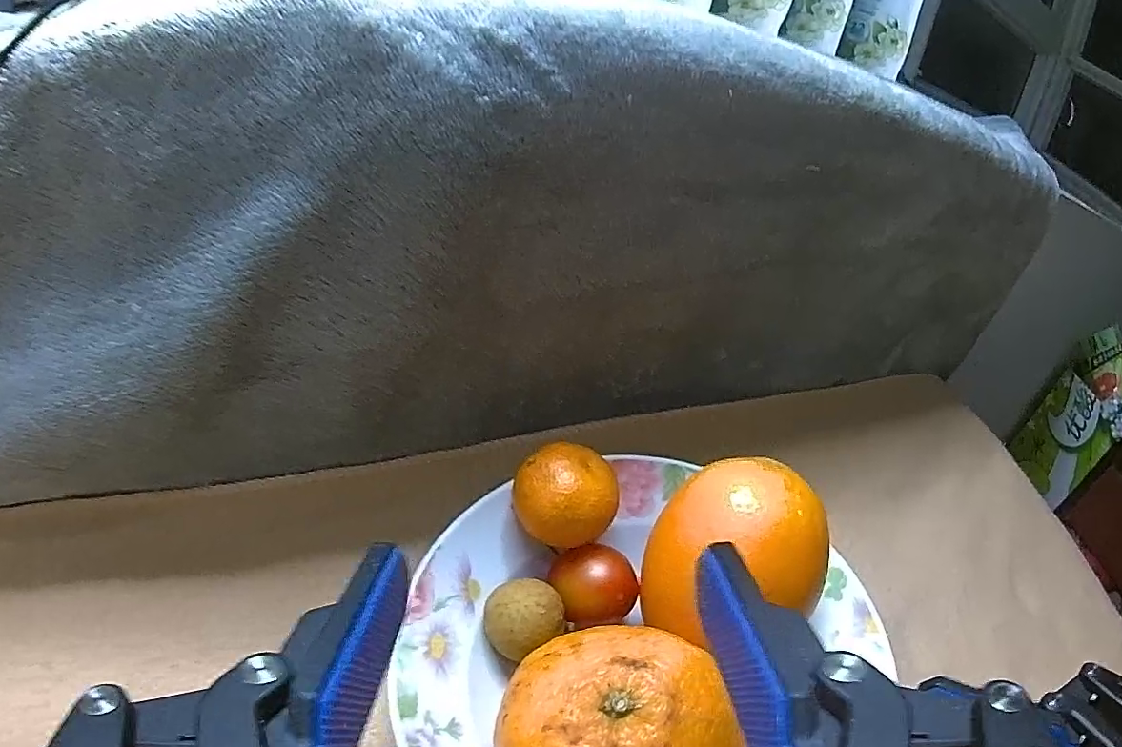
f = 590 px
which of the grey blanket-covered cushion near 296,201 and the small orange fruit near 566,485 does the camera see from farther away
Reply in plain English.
Of the two, the grey blanket-covered cushion near 296,201 and the small orange fruit near 566,485, the farther is the small orange fruit.
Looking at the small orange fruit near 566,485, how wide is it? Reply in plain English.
The small orange fruit near 566,485 is approximately 3.5 centimetres in width.
